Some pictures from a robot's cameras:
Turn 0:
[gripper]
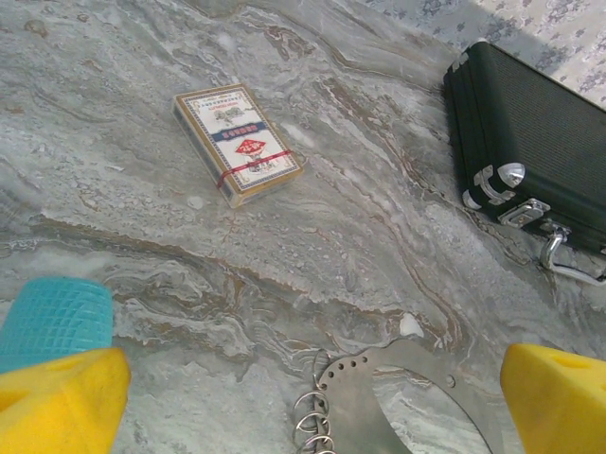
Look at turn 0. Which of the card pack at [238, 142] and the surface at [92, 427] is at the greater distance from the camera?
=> The card pack at [238, 142] is farther.
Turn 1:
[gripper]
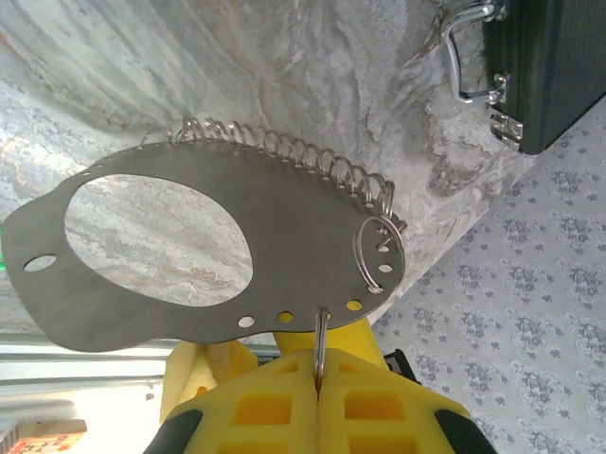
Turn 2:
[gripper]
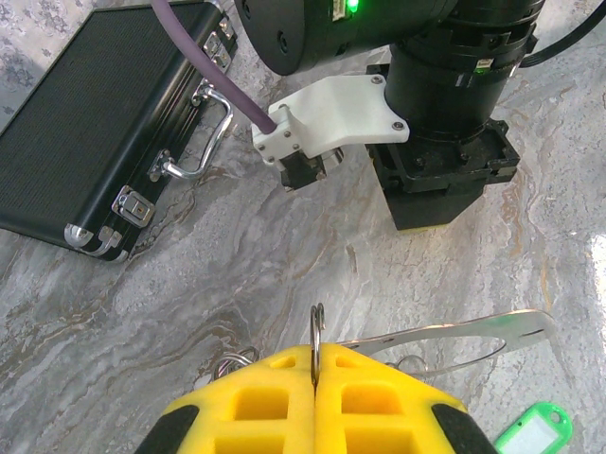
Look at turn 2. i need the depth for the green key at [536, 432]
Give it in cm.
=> 20.8cm, roughly.
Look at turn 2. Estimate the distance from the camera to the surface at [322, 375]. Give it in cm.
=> 7.4cm or so.
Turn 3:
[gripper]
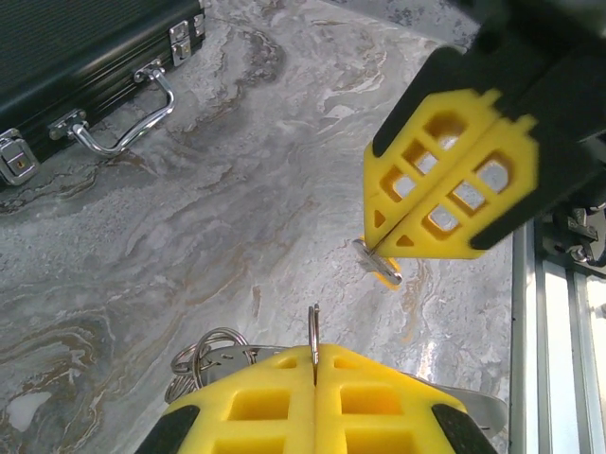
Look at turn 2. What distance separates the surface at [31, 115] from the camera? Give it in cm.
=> 40.2cm, roughly.
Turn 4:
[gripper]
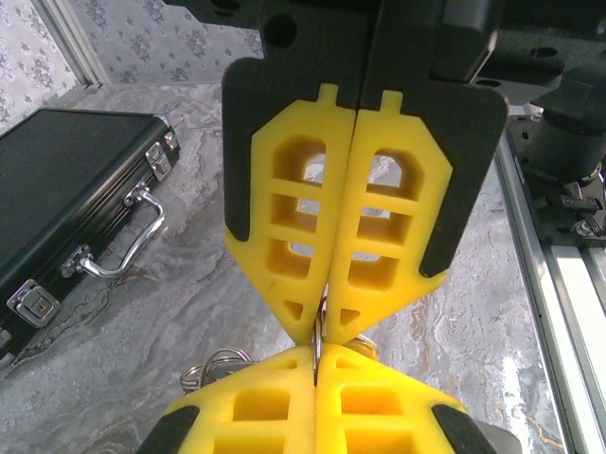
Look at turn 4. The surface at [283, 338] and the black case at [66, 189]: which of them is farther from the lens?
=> The black case at [66, 189], I'd say.
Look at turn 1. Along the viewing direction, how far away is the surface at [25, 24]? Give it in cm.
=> It's 15.6cm away.
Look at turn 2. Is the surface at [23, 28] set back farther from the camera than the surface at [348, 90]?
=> Yes.
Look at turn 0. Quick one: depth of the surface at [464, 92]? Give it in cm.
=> 40.7cm from the camera.
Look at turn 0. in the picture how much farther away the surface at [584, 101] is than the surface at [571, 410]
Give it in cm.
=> About 39.1cm.
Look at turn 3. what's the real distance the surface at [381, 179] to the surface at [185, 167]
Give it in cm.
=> Straight line: 24.9cm.
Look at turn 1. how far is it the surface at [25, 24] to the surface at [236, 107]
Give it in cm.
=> That's roughly 11.0cm.
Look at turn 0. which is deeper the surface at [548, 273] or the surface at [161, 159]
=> The surface at [548, 273] sits farther back.
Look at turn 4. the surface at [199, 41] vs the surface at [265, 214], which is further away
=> The surface at [199, 41] is further away.
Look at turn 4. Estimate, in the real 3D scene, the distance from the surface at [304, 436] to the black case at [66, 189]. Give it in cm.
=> Looks like 38.9cm.
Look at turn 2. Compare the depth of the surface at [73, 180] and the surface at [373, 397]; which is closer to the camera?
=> The surface at [373, 397], by the look of it.
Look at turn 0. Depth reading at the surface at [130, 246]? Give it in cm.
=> Roughly 21.8cm from the viewpoint.
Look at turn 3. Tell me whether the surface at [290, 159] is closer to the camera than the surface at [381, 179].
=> No.
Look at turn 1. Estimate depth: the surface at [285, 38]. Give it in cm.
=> Its depth is about 22.4cm.
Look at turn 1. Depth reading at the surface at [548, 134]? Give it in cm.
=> It's about 37.0cm away.
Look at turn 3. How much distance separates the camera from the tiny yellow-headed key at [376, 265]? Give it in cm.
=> I'd estimate 13.9cm.
